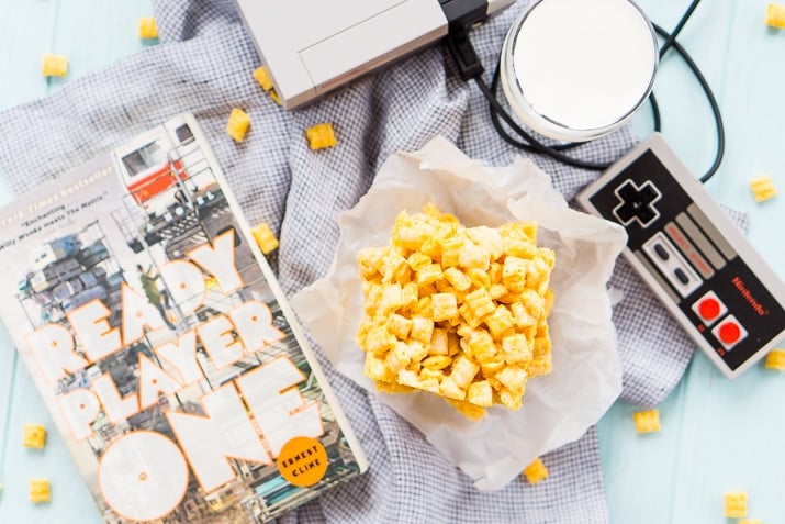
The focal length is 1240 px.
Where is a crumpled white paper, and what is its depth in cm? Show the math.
Pixel: (569, 312)
Edge pixels: (388, 160), (572, 441)
Apparent span = √((572 − 388)² + (441 − 160)²) = 336 px
True span ≈ 16.8 cm
Distance = focal length × true span ÷ apparent span = 1240 × 16.8 ÷ 336 = 62.0 cm
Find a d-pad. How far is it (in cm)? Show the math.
Pixel: (637, 202)
Edge pixels: (614, 192), (659, 212)
Apparent span = √((659 − 614)² + (212 − 192)²) = 49 px
True span ≈ 2.5 cm
Distance = focal length × true span ÷ apparent span = 1240 × 2.5 ÷ 49 = 63.3 cm
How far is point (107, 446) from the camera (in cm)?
62.4
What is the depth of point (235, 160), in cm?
64.0
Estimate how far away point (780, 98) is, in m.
0.651
